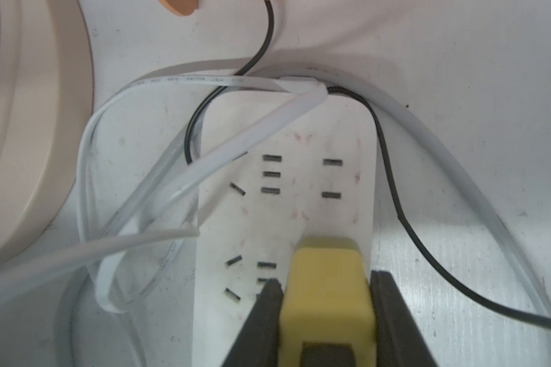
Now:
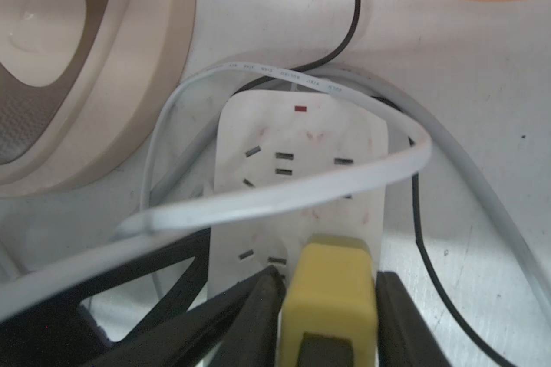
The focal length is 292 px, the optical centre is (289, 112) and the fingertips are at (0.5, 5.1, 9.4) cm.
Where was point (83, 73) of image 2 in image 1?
out of view
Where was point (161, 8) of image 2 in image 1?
[51, 67]
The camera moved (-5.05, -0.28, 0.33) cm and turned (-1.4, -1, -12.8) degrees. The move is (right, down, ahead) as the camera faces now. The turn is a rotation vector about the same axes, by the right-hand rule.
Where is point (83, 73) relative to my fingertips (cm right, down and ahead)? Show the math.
Match in image 1: out of view, so can't triangulate
Depth: about 16.1 cm
Right of the camera: about -11.4 cm
Down from the camera: about -2.0 cm
Offset = (right, down, depth) - fingertips = (-11.4, -2.0, 16.1) - (0.5, 5.1, 9.4) = (-11.9, -7.1, 6.7) cm
Between the fingers? no
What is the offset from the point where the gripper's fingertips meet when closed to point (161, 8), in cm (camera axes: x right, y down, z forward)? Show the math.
Match in image 1: (51, 67)
Lens distortion: small
Without the rotation = (51, 67) rotated by (1.4, 1, 12.8) degrees = (74, 10)
Shift in x = 74 - 161 = -87 px
Pixels from centre = 74 - 289 = -215 px
Depth = (focal length * move right - pixels from centre * move ahead) / shift = (292 * (-5.05) - (-215) * 0.33) / (-87) = (-1474.6 - (-70.95)) / (-87) = -1403.65 / (-87) = 16.1 cm
Right of the camera: about -7.1 cm
Down from the camera: about -5.3 cm
Offset = (right, down, depth) - fingertips = (-7.1, -5.3, 16.1) - (0.5, 5.1, 9.4) = (-7.6, -10.4, 6.7) cm
Between the fingers? no
